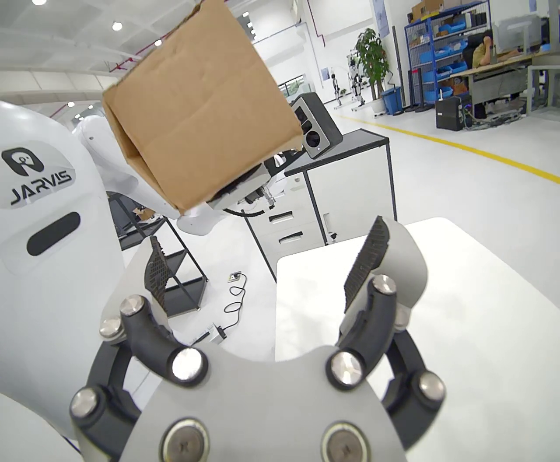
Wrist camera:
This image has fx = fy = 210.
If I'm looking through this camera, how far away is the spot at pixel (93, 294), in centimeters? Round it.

Roughly 27 centimeters.

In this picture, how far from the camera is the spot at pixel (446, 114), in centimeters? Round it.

Roughly 300 centimeters.

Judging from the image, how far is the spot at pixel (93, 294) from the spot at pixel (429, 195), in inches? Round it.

Roughly 96 inches.

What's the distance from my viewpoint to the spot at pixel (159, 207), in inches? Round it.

Roughly 20 inches.

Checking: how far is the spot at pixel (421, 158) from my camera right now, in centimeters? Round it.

Roughly 261 centimeters.

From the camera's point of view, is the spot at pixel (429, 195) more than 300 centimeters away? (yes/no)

No.

